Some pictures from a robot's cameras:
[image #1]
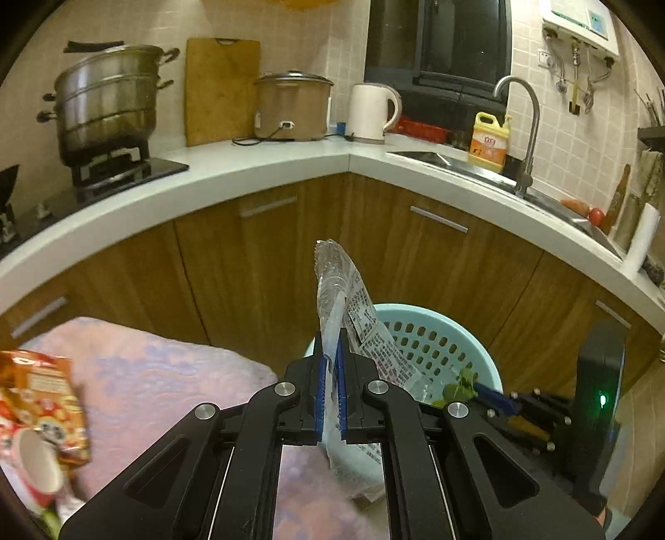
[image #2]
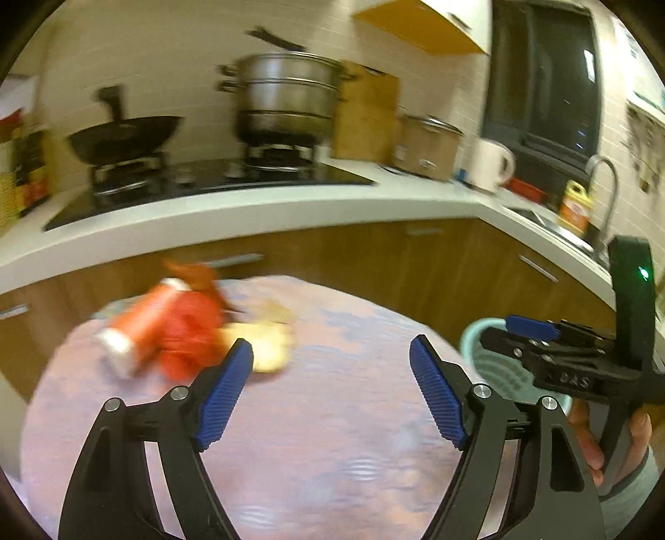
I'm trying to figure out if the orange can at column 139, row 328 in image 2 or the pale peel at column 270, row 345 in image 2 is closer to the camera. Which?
Pretty sure it's the orange can.
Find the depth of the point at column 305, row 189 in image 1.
It's about 560 millimetres away.
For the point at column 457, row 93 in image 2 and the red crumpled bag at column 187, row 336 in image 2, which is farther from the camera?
The point at column 457, row 93 in image 2.
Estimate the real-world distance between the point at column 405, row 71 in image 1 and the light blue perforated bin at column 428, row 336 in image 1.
Estimated: 1187 millimetres.
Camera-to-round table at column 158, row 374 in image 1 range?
192 millimetres from the camera.
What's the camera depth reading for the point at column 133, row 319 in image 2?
The camera is 186 millimetres from the point at column 133, row 319 in image 2.
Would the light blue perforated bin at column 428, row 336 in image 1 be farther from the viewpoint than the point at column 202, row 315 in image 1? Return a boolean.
false
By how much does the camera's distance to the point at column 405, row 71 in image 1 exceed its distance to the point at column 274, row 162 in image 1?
424 millimetres farther.
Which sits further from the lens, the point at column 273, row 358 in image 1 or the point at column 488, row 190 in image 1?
The point at column 273, row 358 in image 1 sits farther back.
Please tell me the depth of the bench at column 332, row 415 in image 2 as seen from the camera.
Looks like 218 millimetres.
